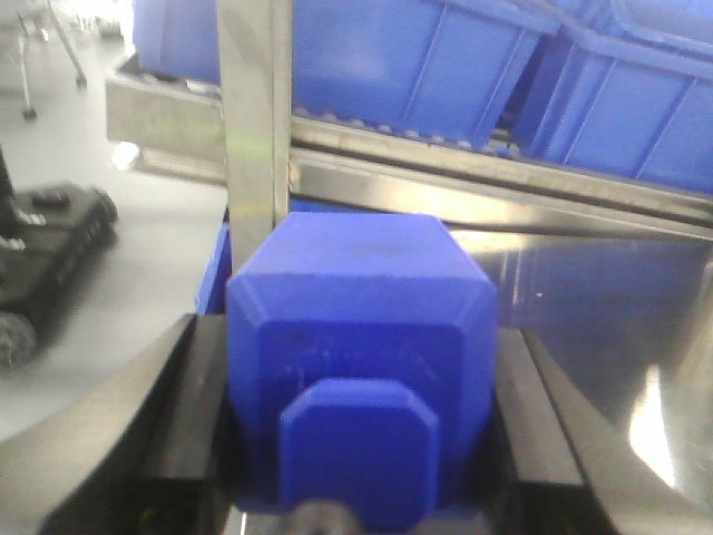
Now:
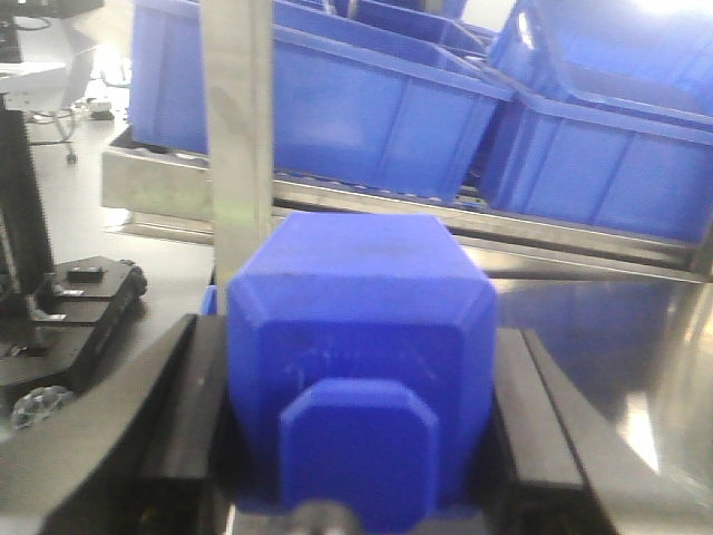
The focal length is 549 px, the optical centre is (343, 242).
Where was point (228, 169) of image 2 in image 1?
[243, 105]
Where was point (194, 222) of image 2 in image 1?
[205, 161]
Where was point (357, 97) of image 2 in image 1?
[386, 26]
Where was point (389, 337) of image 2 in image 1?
moved
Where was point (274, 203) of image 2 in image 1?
[292, 143]
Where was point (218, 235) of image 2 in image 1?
[232, 178]
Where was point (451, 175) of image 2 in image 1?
[485, 117]
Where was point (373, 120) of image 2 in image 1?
[403, 53]
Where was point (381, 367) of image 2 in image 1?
moved
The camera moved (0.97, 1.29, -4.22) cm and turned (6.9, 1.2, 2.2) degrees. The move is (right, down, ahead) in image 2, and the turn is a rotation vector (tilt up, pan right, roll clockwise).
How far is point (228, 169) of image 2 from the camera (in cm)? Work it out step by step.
In image 1: (243, 105)
Lens distortion: small
With the camera's turn undone = (243, 105) rotated by (-6.9, -1.2, -2.2) degrees = (230, 177)
Disparity in y = 177 - 169 = 8 px, too small to triangulate
Estimated depth ≈ 57.8 cm
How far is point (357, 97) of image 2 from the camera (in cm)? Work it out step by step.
In image 1: (386, 26)
Lens distortion: small
With the camera's turn undone = (386, 26) rotated by (-6.9, -1.2, -2.2) degrees = (366, 98)
Disparity in x = 366 - 357 = 9 px, too small to triangulate
Estimated depth ≈ 67.7 cm
